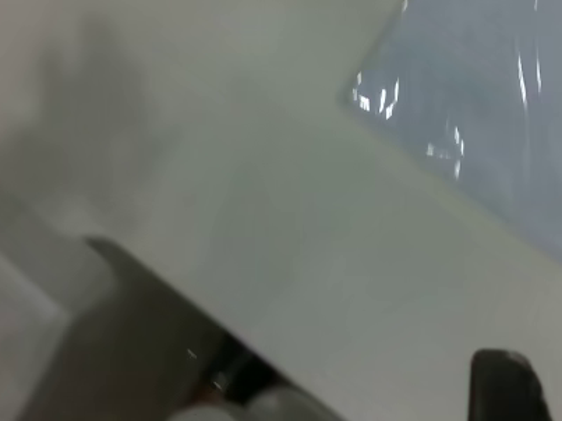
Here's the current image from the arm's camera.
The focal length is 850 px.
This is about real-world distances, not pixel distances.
The spot at x=509, y=339 lies at a distance from the spot at x=488, y=152 of about 11 centimeters.
The depth at the spot at x=162, y=262 is 63 centimeters.
The distance separating the spot at x=162, y=262 and the spot at x=378, y=174 is roughly 18 centimeters.
Between the spot at x=218, y=25 and the spot at x=276, y=253, the distance is 17 centimeters.
Subtracting the depth of the spot at x=509, y=339 from that of the spot at x=113, y=324 gives 69 centimeters.
The depth at the spot at x=218, y=25 is 62 centimeters.
From the viewpoint of this photo, the spot at x=276, y=253 is 59 centimeters away.
